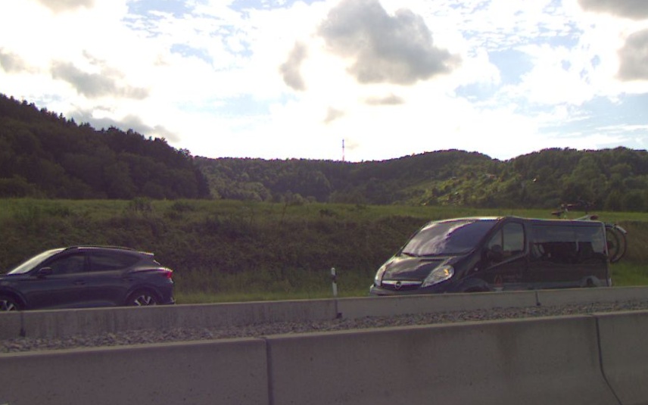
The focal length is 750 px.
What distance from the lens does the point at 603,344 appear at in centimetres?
698

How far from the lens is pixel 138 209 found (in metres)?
27.8

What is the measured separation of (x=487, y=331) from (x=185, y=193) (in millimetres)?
31140

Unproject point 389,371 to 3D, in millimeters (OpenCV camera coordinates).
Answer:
(443, 1141, 5330)

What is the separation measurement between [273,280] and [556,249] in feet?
47.5

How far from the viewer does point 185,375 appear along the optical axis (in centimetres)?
426

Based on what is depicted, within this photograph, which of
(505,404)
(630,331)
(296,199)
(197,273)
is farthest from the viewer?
(296,199)

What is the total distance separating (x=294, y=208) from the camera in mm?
35899

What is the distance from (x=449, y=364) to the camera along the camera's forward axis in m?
5.72

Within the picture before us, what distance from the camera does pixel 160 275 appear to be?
45.9ft

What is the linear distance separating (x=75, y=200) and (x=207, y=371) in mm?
28690

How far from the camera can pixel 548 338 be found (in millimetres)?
6499

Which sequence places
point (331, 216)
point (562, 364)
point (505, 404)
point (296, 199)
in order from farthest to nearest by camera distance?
point (296, 199) > point (331, 216) > point (562, 364) > point (505, 404)

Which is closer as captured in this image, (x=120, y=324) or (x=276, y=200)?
(x=120, y=324)

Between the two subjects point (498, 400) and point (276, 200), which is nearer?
point (498, 400)

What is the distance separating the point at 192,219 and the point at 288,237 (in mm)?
3869

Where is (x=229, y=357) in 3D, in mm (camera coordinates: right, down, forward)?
(-579, 912, 4489)

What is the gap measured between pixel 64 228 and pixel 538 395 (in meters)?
21.4

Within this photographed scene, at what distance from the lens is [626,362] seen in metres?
7.09

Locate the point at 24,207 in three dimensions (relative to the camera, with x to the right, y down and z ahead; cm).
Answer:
(-1116, 16, 2657)

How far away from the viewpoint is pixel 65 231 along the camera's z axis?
80.6 ft

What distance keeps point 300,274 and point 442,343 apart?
883 inches

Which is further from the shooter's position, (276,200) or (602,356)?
(276,200)
